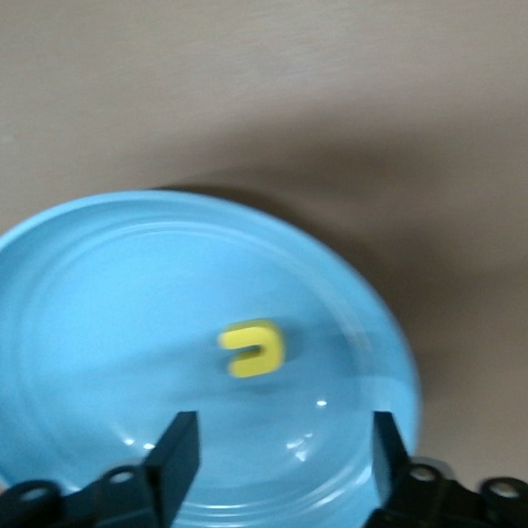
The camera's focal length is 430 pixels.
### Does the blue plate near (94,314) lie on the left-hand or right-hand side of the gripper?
The answer is left.

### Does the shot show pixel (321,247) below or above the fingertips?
Pixel (321,247) appears above the fingertips in the shot.

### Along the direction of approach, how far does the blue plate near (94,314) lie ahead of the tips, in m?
Around 0.026 m to go.

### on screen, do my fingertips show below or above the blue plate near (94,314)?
In the 2D image, the fingertips are below the blue plate near (94,314).

